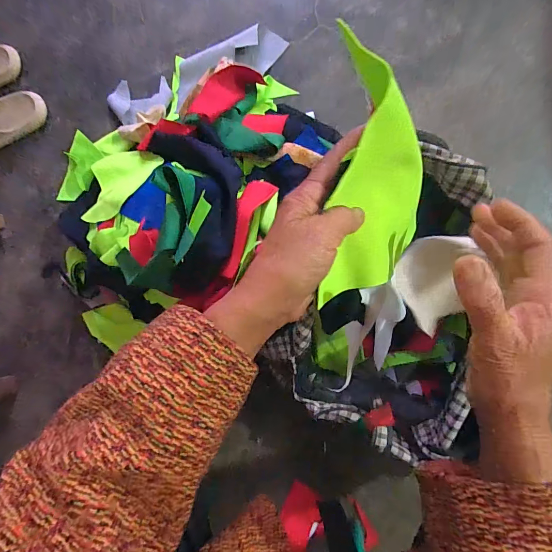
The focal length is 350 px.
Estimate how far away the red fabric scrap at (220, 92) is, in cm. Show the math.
Edges: (188, 114), (247, 67)
Physical span ≈ 14.3 cm
Apparent span = sqrt((247 - 188)^2 + (114 - 67)^2) = 75 px
Depth = focal length * physical span / apparent span = 350 * 14.3 / 75 = 66.7 cm
